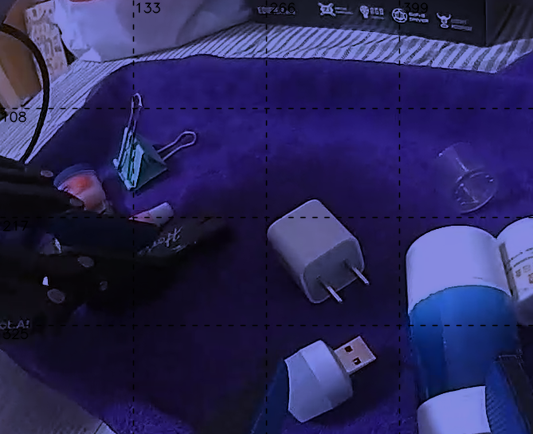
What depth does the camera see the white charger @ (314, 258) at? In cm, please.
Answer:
18
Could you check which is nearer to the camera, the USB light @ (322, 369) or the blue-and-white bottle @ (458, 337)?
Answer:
blue-and-white bottle
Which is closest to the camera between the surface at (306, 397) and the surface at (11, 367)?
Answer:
surface at (306, 397)
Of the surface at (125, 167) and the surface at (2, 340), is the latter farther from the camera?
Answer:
No.
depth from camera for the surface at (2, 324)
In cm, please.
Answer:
15
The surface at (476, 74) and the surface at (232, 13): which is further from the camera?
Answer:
surface at (232, 13)
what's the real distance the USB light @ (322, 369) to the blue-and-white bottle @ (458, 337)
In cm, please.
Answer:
5
